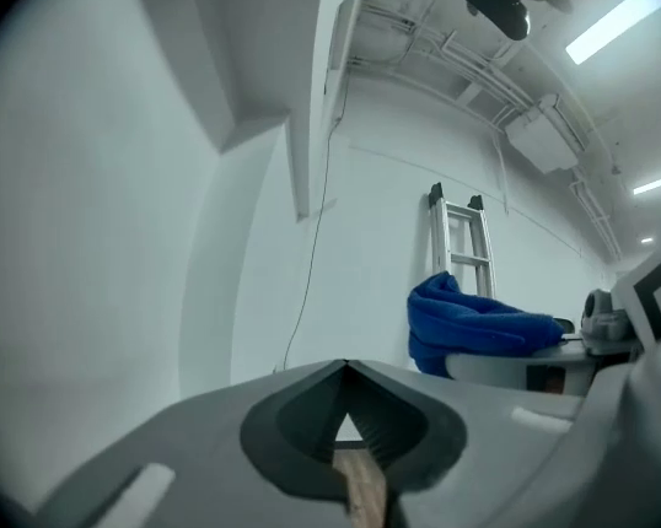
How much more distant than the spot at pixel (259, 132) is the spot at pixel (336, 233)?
74.4 cm.

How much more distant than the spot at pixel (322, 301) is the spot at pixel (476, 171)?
28.5 cm.

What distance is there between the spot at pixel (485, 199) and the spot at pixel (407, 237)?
The distance is about 96.8 cm.

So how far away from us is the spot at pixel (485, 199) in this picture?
Roughly 129.5 cm from the viewpoint.

